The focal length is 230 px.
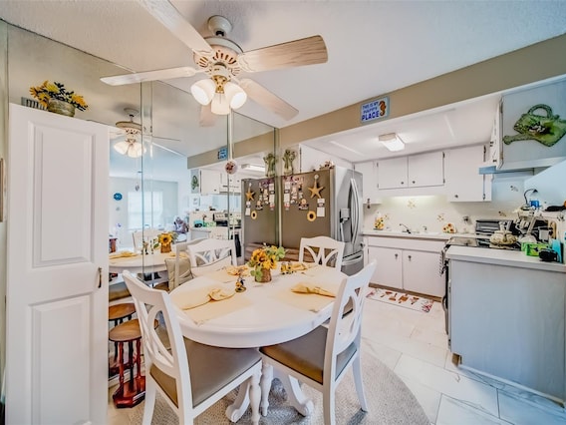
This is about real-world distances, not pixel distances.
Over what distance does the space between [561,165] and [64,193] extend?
4.47 metres

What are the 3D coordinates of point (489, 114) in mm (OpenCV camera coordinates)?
(2013, -961, 2344)

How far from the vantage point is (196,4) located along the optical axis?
1266 mm

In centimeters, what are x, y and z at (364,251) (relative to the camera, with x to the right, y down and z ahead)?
(137, 67, 401)

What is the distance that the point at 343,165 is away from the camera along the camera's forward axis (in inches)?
169

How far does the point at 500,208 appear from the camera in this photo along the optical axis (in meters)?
3.41

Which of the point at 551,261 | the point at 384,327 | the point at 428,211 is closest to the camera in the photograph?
the point at 551,261

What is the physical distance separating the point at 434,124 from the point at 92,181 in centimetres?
318

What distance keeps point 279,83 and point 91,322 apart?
7.38 ft

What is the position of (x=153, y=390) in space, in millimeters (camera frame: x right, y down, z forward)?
(-682, 934, 1191)

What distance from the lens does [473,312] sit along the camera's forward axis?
1.94 meters

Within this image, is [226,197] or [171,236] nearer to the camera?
[171,236]

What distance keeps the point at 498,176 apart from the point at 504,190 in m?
1.16

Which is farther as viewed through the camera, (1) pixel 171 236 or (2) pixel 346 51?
(1) pixel 171 236

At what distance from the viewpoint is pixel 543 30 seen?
5.08 ft

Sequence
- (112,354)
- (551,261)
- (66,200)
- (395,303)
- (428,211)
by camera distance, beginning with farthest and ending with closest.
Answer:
(428,211), (395,303), (112,354), (551,261), (66,200)

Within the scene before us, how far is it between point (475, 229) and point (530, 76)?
225 cm

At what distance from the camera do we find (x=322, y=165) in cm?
349

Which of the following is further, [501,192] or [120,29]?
[501,192]

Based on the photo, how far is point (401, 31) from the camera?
4.96 ft

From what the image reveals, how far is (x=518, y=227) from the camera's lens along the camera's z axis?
261cm

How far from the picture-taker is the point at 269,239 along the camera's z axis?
329 cm

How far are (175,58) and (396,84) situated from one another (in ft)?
6.19
